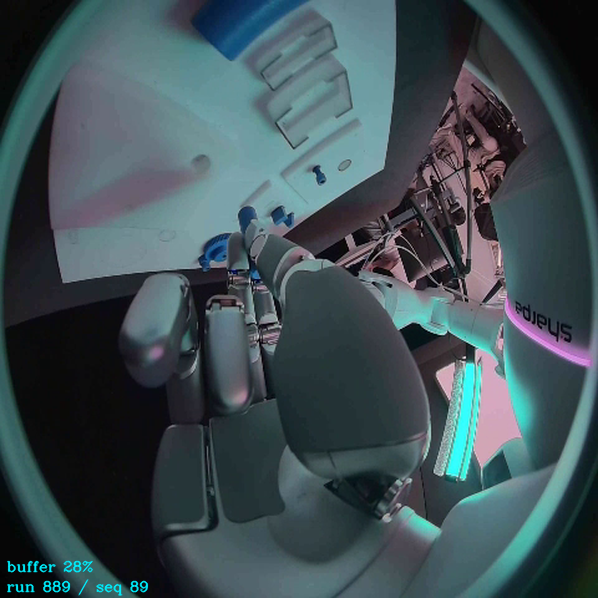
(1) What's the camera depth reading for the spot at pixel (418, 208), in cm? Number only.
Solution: 53.2
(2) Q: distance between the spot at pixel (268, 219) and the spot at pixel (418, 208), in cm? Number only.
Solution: 63.1
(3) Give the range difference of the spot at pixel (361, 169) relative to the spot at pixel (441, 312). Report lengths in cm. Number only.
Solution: -12.9
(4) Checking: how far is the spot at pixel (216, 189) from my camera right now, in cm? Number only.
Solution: 16.6
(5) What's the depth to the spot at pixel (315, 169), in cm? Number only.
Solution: 20.0
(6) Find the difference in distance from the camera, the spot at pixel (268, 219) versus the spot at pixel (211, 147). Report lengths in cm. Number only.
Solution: 16.3
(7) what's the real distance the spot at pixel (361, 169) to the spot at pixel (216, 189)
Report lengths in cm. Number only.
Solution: 24.0
